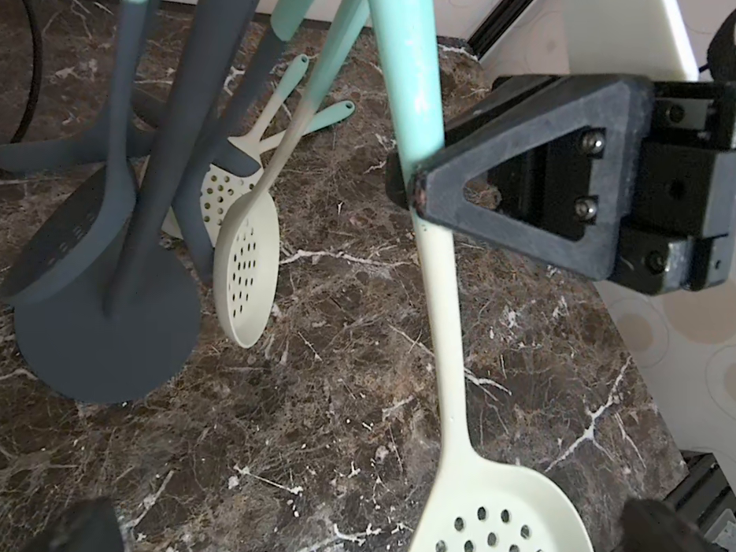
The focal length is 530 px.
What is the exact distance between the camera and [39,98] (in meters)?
0.482

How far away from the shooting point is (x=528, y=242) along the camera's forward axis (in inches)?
6.90

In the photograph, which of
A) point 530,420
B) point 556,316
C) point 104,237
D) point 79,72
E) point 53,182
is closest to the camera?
point 104,237

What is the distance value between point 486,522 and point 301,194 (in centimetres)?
42.7

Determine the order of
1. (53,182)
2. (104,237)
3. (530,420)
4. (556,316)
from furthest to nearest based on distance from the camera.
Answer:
(556,316) → (530,420) → (53,182) → (104,237)

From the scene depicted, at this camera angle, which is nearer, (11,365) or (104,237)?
(104,237)

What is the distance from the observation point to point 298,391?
50.4 cm

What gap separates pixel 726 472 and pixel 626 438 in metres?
0.204

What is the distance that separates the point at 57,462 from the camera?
0.390 m

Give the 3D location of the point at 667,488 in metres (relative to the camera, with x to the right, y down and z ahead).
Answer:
(0.390, 0.256, 0.717)

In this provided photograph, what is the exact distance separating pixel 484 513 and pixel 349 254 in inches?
15.37

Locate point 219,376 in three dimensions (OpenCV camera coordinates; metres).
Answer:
(-0.130, 0.080, 0.472)

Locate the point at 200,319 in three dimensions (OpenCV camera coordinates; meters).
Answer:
(-0.151, 0.035, 0.481)

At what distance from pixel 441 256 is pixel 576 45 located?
0.101 meters

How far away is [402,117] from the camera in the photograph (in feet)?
0.520

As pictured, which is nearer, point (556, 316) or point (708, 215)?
point (708, 215)

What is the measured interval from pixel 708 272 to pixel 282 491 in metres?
0.382

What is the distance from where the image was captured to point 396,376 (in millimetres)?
567

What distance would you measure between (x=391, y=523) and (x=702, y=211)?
1.359 feet

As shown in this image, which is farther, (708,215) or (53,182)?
(53,182)

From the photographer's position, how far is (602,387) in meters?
0.730

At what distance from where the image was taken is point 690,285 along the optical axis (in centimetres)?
18.1

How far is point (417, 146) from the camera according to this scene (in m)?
0.161
